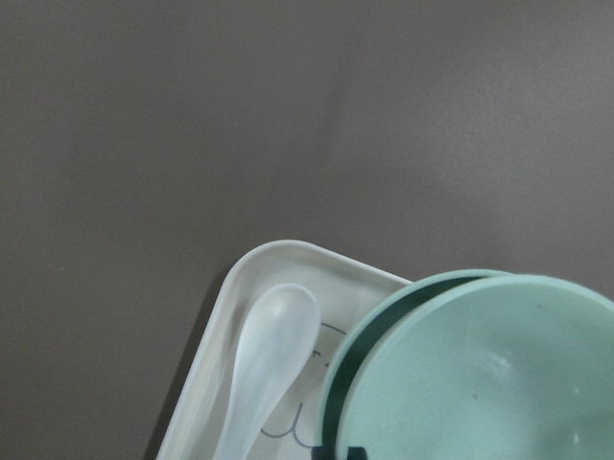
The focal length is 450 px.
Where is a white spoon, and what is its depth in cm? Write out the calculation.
Location: (280, 330)
Opposite edges: (234, 364), (290, 385)
Size in pixels = √((290 − 234)² + (385 − 364)²) = 60 px
Real size ≈ 2.9 cm
Distance from the camera = focal length × real size / size in pixels = 450 × 2.9 / 60 = 21.8 cm
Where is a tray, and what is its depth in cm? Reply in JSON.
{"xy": [348, 287], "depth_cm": 23.5}
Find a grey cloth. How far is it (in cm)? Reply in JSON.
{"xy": [420, 138], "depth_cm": 24.9}
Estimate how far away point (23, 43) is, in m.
0.23
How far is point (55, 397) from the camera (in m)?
0.22
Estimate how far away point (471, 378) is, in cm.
19.0
